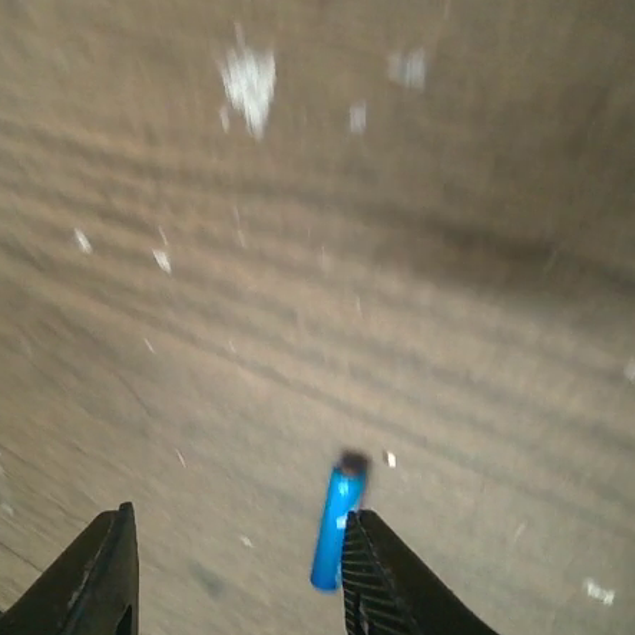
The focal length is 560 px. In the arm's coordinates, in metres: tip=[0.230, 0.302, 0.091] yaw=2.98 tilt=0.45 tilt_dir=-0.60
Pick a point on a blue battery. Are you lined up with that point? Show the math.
Blue battery: at (350, 473)
Where the gripper would land: (370, 399)
Offset right in the picture ≈ -0.004 m
Offset up in the picture ≈ -0.025 m
Picture right, in the arm's axes = (cos(yaw), sin(yaw)) = (cos(2.98), sin(2.98)) = (-0.987, 0.161)
Picture up, in the arm's axes = (-sin(yaw), cos(yaw)) = (-0.161, -0.987)
Move = offset right * picture right + offset up * picture up = -0.004 * (-0.987, 0.161) + (-0.025) * (-0.161, -0.987) = (0.008, 0.024) m
New position = tip + move = (0.230, 0.302) + (0.008, 0.024) = (0.238, 0.326) m
Length of the move = sqrt(0.008^2 + 0.024^2) = 0.025 m
Lined up (within 0.02 m)? 0.025 >= 0.02, so no
